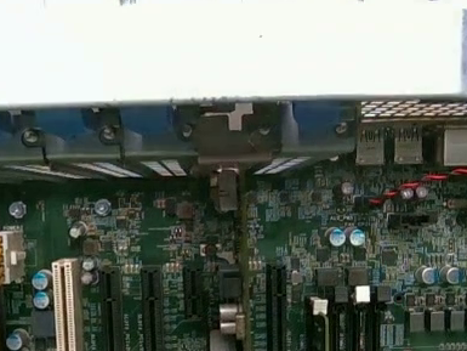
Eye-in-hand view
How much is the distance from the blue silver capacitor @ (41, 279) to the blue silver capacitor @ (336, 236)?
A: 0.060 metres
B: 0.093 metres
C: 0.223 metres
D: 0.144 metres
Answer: D
